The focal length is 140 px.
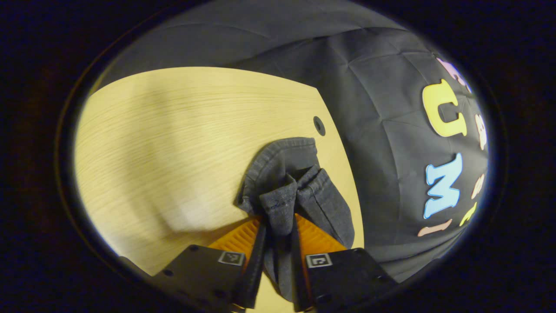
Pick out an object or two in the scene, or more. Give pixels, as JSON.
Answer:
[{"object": "wooden table", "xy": [173, 143]}, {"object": "jeans", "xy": [289, 182]}]

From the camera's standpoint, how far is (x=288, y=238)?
0.093 m

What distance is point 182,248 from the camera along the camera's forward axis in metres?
0.068
